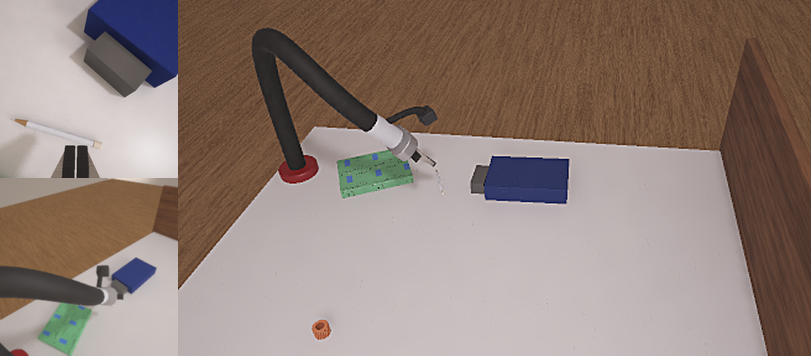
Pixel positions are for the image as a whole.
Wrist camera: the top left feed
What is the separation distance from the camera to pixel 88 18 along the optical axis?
0.572ft

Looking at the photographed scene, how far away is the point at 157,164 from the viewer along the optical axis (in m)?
0.166

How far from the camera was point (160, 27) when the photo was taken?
0.566ft

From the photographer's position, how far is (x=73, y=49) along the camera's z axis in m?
0.190

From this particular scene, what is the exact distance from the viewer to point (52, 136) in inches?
6.15

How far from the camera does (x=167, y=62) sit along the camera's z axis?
160 mm

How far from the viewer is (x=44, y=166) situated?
0.481 feet

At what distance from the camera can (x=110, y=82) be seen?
0.591ft
